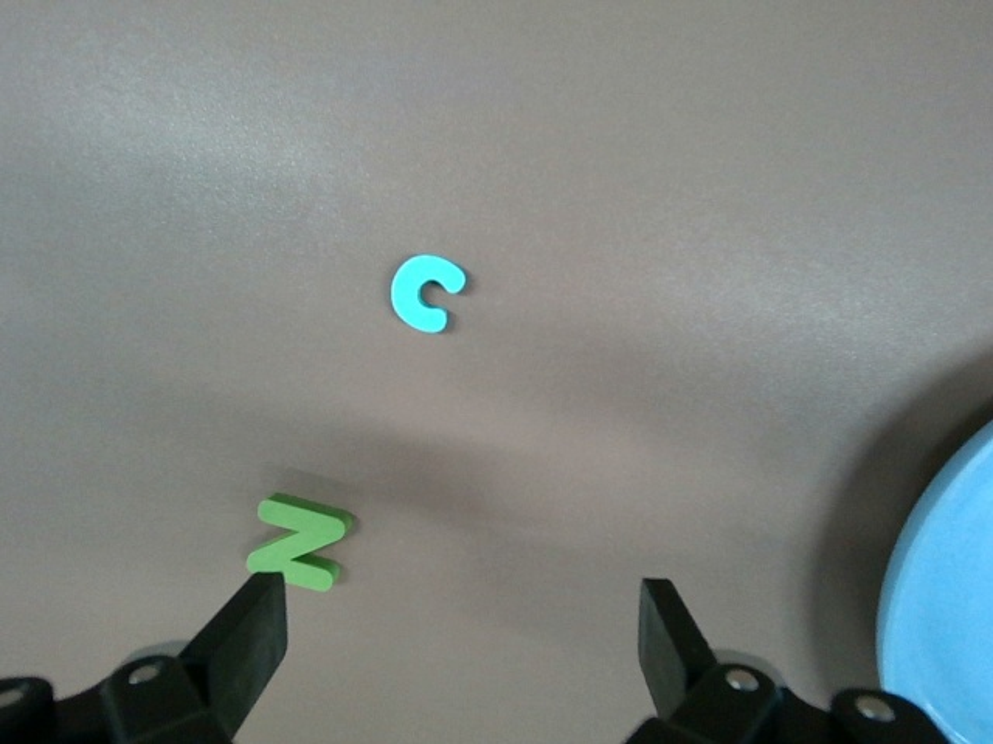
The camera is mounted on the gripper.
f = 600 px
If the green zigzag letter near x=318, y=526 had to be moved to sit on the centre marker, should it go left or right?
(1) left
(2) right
2
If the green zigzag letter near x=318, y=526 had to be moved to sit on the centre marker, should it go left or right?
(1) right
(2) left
1
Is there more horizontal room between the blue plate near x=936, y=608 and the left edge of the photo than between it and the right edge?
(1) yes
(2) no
1
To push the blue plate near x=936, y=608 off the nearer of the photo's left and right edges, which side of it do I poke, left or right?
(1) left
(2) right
1
